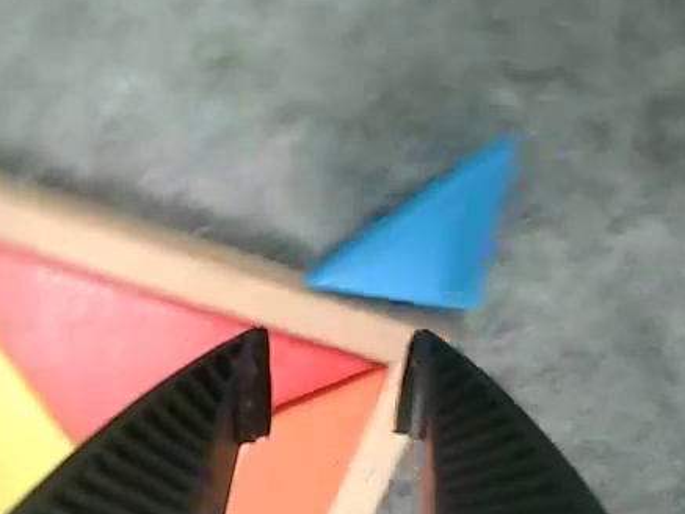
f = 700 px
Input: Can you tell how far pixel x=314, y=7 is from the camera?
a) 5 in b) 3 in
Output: a)
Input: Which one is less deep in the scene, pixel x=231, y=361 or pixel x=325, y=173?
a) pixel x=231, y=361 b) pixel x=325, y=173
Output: a)
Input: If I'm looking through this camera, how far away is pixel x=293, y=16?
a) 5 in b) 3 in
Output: a)
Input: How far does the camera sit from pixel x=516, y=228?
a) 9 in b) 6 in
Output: b)
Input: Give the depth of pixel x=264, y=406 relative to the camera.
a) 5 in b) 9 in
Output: a)
